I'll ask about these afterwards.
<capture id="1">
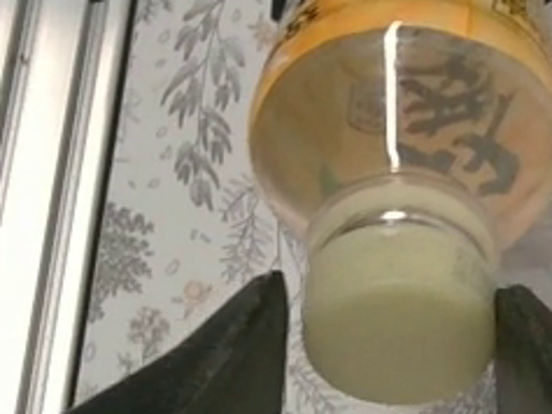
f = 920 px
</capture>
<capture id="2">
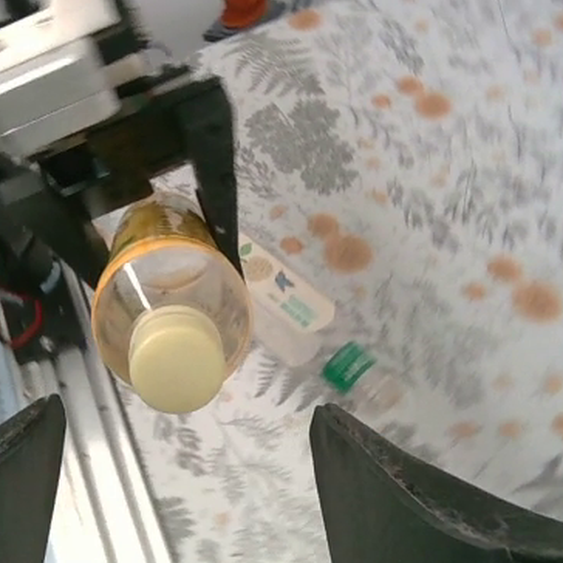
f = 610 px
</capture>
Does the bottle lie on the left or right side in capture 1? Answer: Right.
